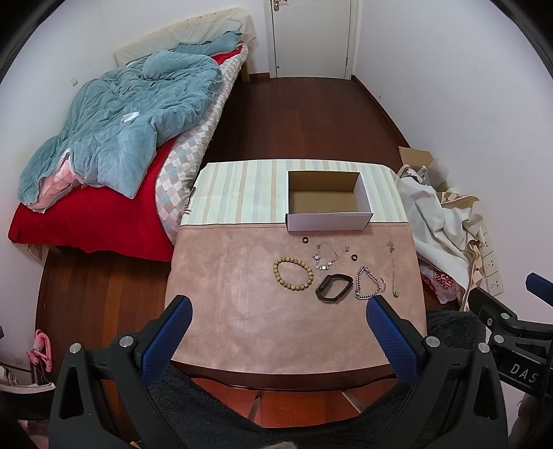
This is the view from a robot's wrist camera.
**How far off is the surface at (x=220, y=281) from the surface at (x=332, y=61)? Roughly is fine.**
Roughly 249 cm in a straight line.

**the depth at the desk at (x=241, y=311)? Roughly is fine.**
Roughly 40 cm from the viewpoint.

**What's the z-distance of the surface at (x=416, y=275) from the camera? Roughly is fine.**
Somewhere near 41 cm.

